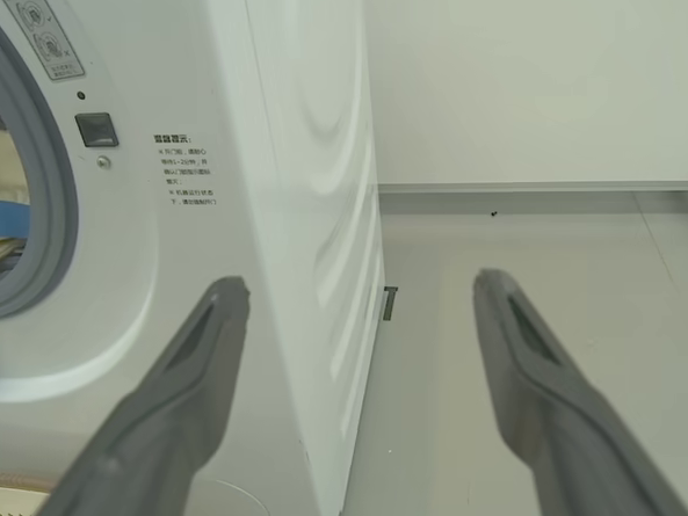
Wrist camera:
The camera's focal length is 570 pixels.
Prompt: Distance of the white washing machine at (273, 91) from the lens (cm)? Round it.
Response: 37 cm

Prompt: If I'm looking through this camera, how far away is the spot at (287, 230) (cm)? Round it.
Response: 42 cm

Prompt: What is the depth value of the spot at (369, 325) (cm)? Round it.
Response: 79 cm

